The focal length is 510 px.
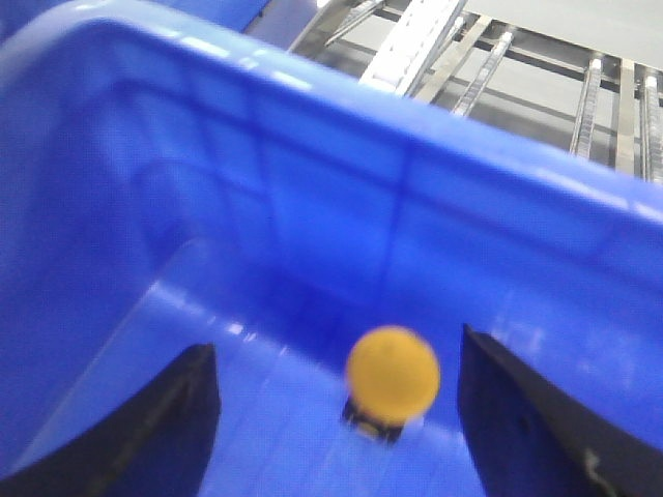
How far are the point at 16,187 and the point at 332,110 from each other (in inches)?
4.86

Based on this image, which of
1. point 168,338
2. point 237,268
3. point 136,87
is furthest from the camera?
point 237,268

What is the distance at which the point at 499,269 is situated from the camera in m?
0.209

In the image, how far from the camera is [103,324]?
28.3cm

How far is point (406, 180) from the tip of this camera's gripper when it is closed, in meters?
0.094

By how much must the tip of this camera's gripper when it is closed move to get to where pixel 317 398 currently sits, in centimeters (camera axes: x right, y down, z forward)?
(-0.9, 5.7, 16.4)

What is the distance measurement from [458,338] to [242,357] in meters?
0.120

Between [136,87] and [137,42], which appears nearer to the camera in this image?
[137,42]

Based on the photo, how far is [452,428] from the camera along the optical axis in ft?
0.898

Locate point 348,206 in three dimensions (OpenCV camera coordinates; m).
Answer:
(0.009, -0.013, 0.221)

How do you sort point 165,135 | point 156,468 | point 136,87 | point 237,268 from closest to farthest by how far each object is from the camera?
point 156,468, point 136,87, point 165,135, point 237,268

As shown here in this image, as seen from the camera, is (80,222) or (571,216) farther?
(80,222)

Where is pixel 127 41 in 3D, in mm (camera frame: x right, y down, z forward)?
(-78, -75, 199)

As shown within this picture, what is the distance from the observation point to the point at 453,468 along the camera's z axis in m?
0.265

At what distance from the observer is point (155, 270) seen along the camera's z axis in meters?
0.309

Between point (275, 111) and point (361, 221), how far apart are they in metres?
0.063

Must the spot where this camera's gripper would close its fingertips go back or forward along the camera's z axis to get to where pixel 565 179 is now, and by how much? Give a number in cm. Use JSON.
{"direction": "forward", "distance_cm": 4.3}

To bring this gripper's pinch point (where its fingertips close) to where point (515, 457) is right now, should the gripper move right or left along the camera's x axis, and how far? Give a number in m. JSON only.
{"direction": "right", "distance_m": 0.029}

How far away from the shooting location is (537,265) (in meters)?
0.196

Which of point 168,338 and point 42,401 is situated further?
point 168,338

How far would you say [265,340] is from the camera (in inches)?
11.62

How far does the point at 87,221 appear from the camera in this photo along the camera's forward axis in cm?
23.8

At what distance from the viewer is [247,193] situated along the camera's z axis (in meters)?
0.252

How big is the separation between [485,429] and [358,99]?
115mm

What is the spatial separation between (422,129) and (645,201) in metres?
0.071

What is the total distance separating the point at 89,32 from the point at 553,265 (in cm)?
19.6

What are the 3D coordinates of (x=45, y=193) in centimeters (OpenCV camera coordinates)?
(-11.5, -1.8, 20.9)
